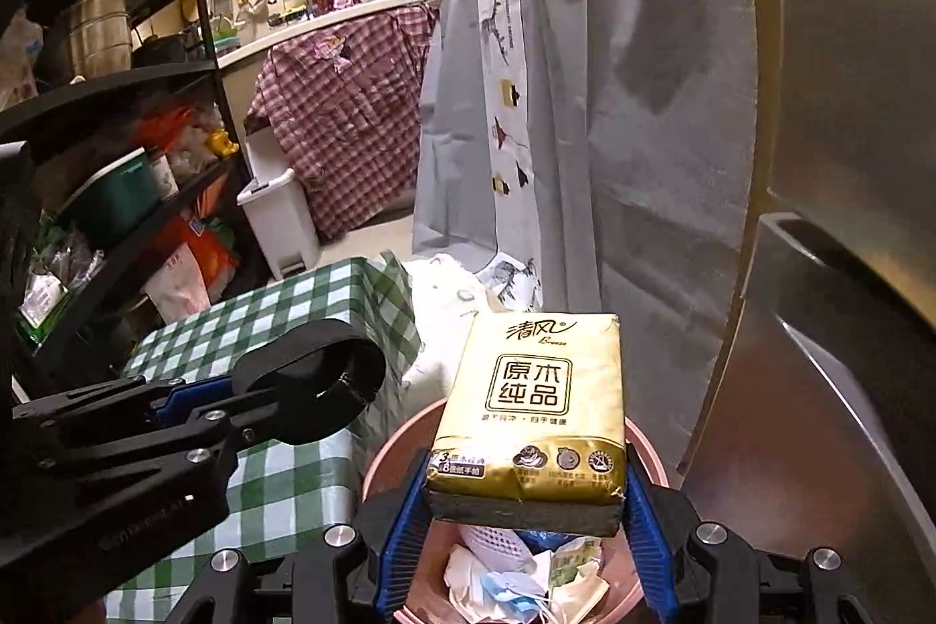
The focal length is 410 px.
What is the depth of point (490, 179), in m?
0.949
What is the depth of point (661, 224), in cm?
29.3
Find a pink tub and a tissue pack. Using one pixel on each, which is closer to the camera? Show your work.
Pink tub: pixel (444, 623), depth ≈ 34.4 cm
Tissue pack: pixel (530, 439), depth ≈ 10.6 cm
Depths: 10.6 < 34.4
Closer: tissue pack
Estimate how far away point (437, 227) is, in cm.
116.3
